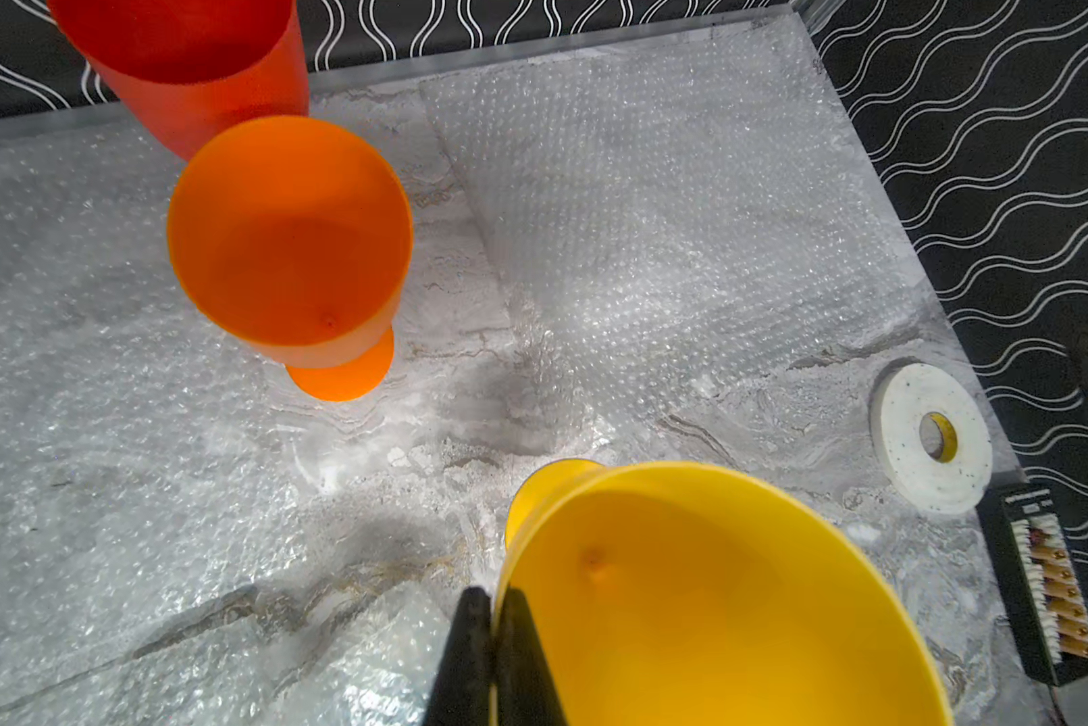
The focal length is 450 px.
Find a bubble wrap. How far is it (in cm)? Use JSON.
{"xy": [691, 230], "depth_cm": 40.0}
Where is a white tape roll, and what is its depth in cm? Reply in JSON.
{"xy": [943, 481], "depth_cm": 40.0}
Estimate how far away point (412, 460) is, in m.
0.312
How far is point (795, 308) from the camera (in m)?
0.409
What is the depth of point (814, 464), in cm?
38.4
